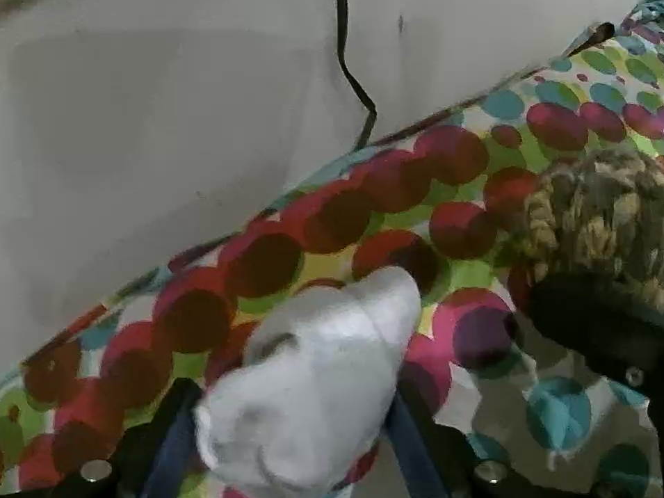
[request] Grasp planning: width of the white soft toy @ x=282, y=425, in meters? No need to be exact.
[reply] It measures about 0.04 meters.
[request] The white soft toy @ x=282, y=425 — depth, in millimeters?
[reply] Somewhere near 91 millimeters.
